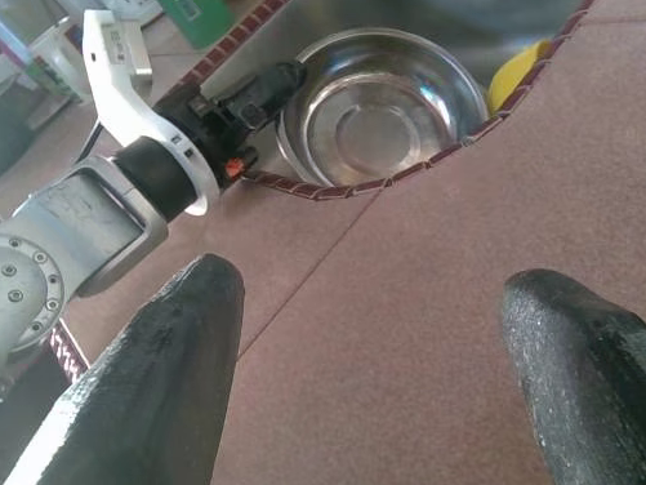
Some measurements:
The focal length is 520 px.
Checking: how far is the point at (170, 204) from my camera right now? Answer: about 11.0 inches
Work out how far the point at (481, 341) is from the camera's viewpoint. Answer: about 6.6 inches
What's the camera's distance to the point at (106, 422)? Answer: about 2.3 inches
